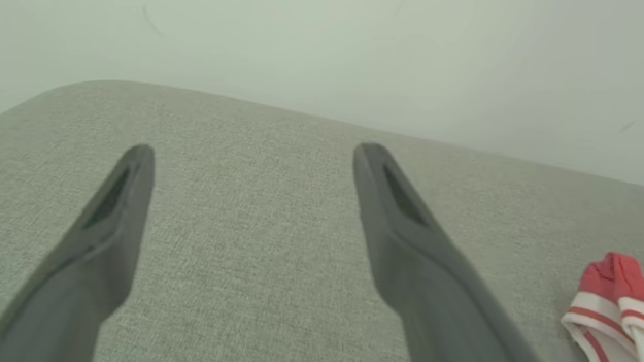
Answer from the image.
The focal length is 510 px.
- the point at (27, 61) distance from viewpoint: 67.2 cm
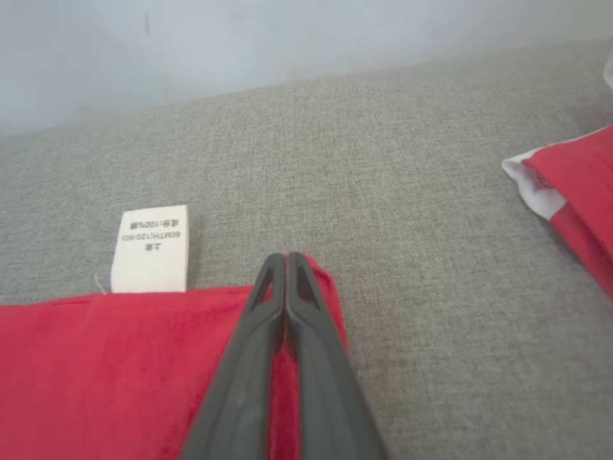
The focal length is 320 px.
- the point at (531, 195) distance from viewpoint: 12.1 cm
